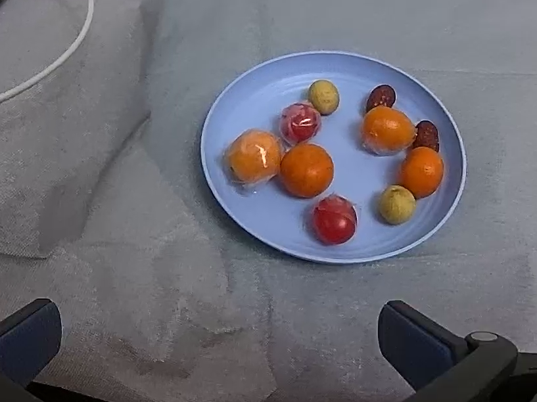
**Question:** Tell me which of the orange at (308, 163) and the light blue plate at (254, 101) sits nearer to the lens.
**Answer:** The orange.

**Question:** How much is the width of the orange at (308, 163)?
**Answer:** 3.9 centimeters.

